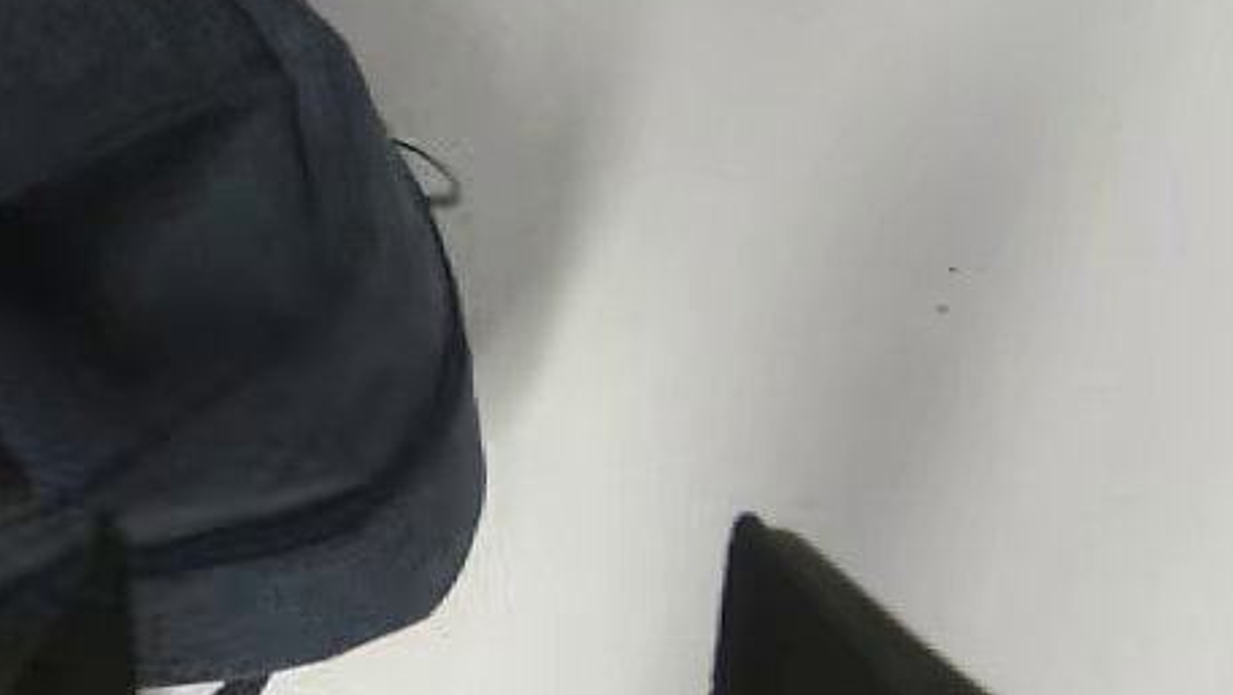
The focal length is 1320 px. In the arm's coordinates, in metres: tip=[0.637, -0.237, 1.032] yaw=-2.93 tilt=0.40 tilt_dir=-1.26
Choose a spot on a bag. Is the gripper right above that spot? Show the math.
Bag: pixel (17, 344)
Going straight down, the gripper lands at: (439, 473)
Error right in the image ≈ -0.065 m
Error up in the image ≈ 0.024 m
Image right, in the arm's axes = (cos(yaw), sin(yaw)) = (cos(-2.93), sin(-2.93)) = (-0.978, -0.210)
Image up, in the arm's axes = (-sin(yaw), cos(yaw)) = (0.210, -0.978)
Move = error right × image right + error up × image up = -0.065 × (-0.978, -0.210) + 0.024 × (0.210, -0.978) = (0.069, -0.010) m
Target = tip + move = (0.637, -0.237) + (0.069, -0.010) = (0.706, -0.247) m
Distance to move = √(0.069² + (-0.010)²) = 0.070 m
Lined up (within 0.02 m)? 0.070 ≥ 0.02, so no
